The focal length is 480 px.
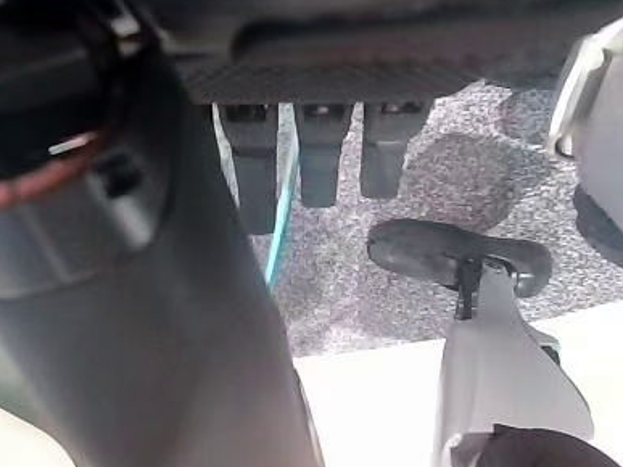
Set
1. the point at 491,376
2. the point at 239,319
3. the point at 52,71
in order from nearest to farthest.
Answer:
1. the point at 52,71
2. the point at 239,319
3. the point at 491,376

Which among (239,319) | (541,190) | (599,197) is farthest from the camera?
(541,190)

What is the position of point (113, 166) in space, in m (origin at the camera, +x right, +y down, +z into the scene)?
(-0.027, -0.009, 0.063)

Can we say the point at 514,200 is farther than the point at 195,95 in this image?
Yes

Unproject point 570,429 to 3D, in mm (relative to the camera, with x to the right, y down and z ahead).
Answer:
(163, 124, 320)

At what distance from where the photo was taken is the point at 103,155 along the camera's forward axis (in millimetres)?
62

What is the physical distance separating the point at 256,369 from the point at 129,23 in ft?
0.21

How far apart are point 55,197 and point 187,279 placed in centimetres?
2.4

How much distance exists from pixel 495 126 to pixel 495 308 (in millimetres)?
219

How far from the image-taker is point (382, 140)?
0.14 meters

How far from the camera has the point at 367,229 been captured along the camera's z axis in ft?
2.15

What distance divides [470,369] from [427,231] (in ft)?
0.88

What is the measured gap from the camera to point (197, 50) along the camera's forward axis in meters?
0.07

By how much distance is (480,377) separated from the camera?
0.37 metres

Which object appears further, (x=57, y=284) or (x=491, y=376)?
(x=491, y=376)

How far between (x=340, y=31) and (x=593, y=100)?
180 millimetres

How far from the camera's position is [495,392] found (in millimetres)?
349

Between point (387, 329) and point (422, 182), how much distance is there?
0.22 meters

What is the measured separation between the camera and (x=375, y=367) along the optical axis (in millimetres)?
754

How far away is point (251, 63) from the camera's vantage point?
7.0cm

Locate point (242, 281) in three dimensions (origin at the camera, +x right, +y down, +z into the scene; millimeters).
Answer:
(-13, 9, 88)

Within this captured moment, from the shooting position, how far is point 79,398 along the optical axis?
0.08 m
